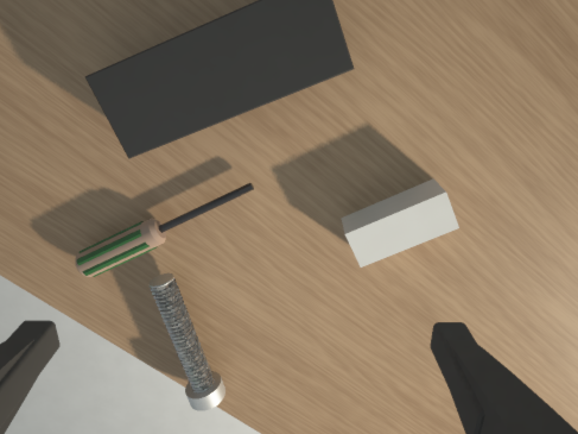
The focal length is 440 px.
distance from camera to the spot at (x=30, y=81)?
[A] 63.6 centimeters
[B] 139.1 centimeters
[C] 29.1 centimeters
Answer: C
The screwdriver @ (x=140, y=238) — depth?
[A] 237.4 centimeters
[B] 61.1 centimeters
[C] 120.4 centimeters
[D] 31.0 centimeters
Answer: D
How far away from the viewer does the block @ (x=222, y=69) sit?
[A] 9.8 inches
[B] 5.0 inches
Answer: A
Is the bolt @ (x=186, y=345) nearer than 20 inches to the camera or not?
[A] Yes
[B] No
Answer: A
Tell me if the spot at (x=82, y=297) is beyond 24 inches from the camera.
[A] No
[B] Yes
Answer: A
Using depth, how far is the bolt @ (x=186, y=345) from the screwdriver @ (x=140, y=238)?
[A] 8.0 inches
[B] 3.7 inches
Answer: B
